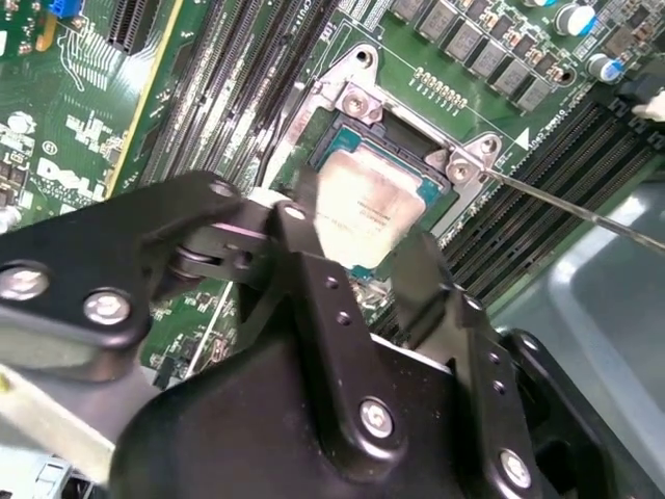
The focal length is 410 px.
<question>What's the distance from my viewpoint to the spot at <295, 47> (cm)? Digits only.</question>
<answer>13.2</answer>
<question>What depth would a depth sensor at the camera report for the spot at <245, 77> (cm)? Digits only.</question>
<answer>13.7</answer>
<question>Let me know the depth of the spot at <304, 250>. Give it in cm. Digits only.</question>
<answer>9.7</answer>
<question>Can you estimate how far the spot at <245, 77> is from the spot at <295, 47> (cm)? Digits only.</question>
<answer>1.9</answer>
<question>Need to know if the spot at <19, 70> is further from the camera than the spot at <551, 315>. Answer yes or no.</question>
<answer>no</answer>
<question>What's the range from the camera to the spot at <322, 315> (cm)? Digits only.</question>
<answer>7.5</answer>
<question>what depth is the spot at <656, 260> at
Give it in cm. Digits only.</question>
<answer>14.8</answer>
